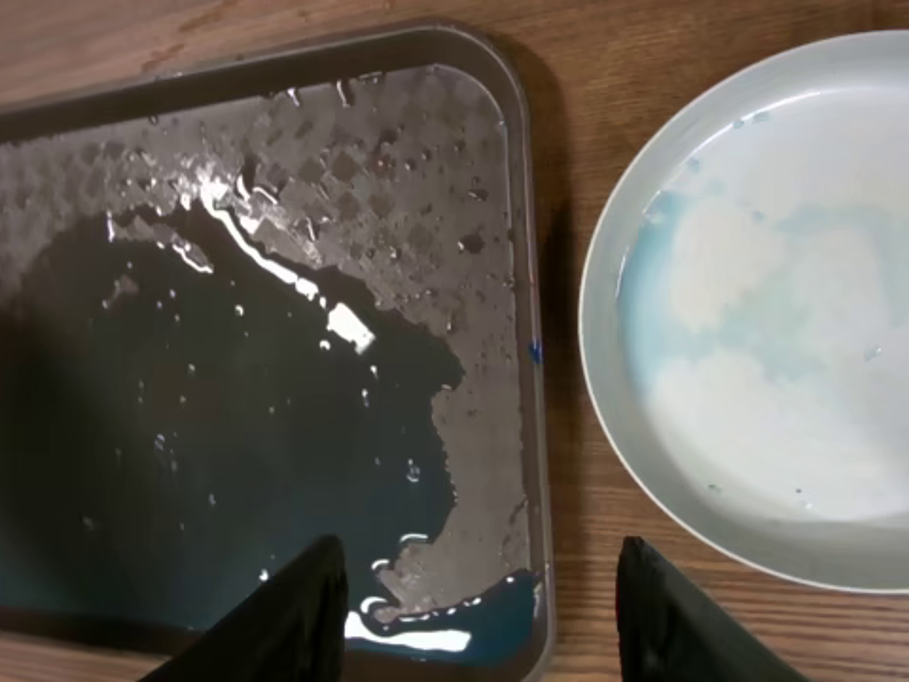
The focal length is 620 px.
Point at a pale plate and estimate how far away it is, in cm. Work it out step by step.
Position in the image: (828, 302)
Endpoints: (835, 38), (835, 588)
Apparent size = 588 - 38 = 550 px
True size ≈ 19.0 cm
Distance = focal length * true size / apparent size = 620 * 19.0 / 550 = 21.4 cm
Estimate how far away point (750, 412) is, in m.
0.24
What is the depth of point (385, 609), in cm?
29.7
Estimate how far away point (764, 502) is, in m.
0.24
